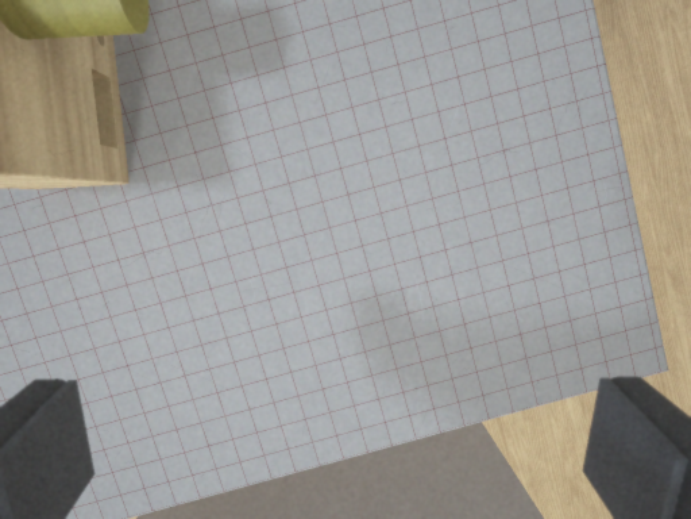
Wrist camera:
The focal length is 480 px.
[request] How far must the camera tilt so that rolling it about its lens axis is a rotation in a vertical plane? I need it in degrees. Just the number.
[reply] 83
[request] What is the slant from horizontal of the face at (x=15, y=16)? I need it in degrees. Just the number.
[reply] 53
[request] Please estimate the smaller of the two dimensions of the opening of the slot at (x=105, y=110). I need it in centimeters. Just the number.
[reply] 1.4
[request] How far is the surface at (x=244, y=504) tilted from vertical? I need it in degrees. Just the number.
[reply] 0
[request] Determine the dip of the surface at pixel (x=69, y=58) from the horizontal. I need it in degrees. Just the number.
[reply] 90
